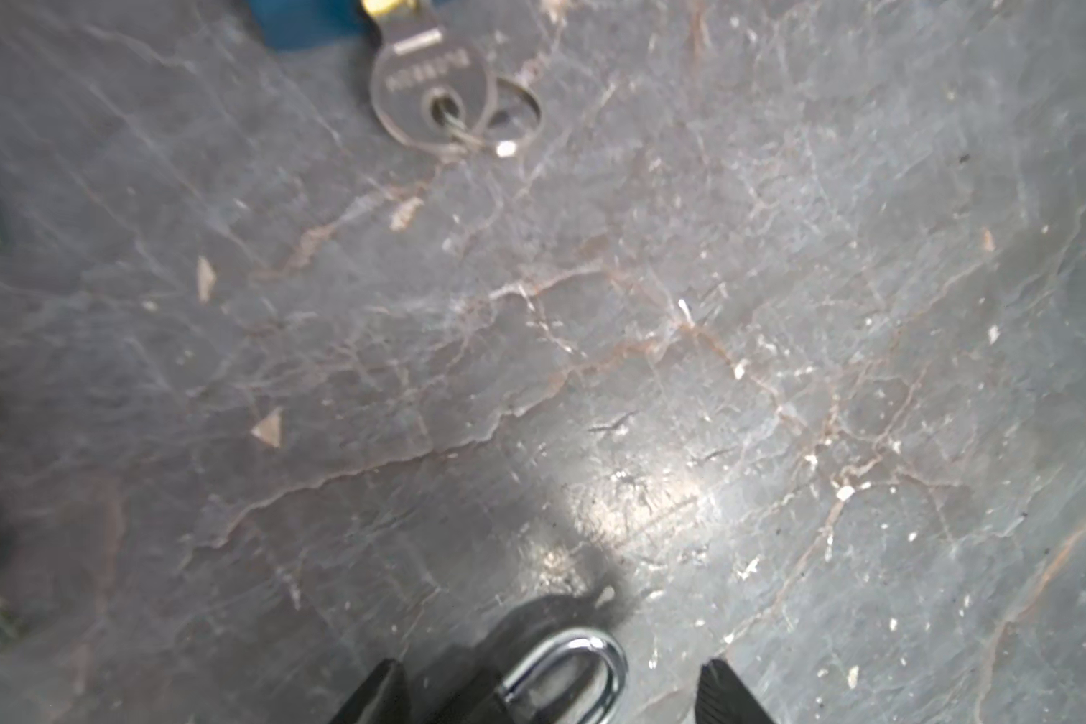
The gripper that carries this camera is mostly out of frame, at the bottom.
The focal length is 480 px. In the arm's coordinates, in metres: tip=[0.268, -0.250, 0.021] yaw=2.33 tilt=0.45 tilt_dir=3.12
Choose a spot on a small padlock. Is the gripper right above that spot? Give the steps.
Small padlock: pixel (568, 697)
Where the gripper would land: (526, 655)
Gap right in the image ≈ 0.010 m
Gap up in the image ≈ -0.012 m
Image right, in the arm's axes = (cos(yaw), sin(yaw)) = (cos(2.33), sin(2.33)) = (-0.688, 0.725)
Image up, in the arm's axes = (-sin(yaw), cos(yaw)) = (-0.725, -0.688)
Move = gap right × image right + gap up × image up = 0.010 × (-0.688, 0.725) + (-0.012) × (-0.725, -0.688) = (0.002, 0.016) m
New position = tip + move = (0.268, -0.250) + (0.002, 0.016) = (0.270, -0.234) m
Length of the move = √(0.002² + 0.016²) = 0.016 m
Lined up (within 0.02 m)? 0.016 < 0.02, so yes
